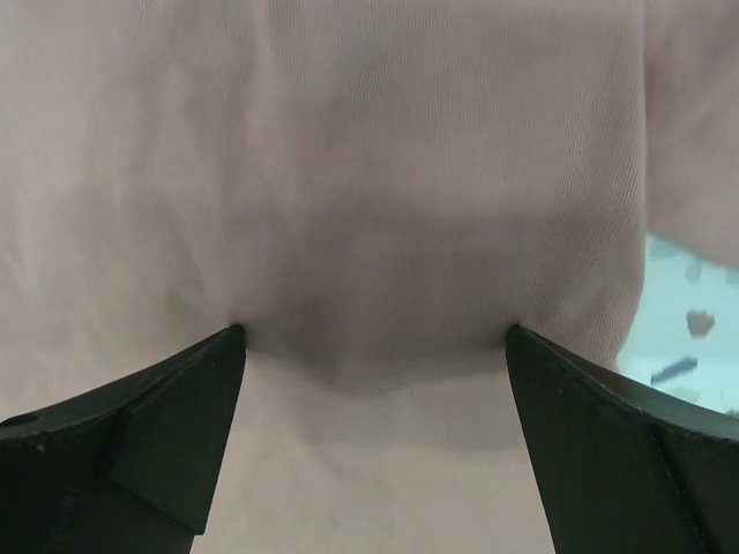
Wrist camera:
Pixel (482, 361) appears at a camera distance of 0.159 m.
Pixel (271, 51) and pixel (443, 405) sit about 0.131 m from each other.
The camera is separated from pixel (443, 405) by 0.170 m.
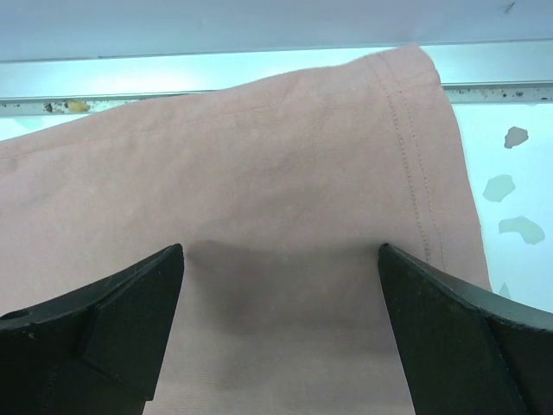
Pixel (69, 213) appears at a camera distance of 0.164 m.
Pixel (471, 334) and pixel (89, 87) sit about 0.189 m from each other.
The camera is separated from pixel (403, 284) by 0.119 m.
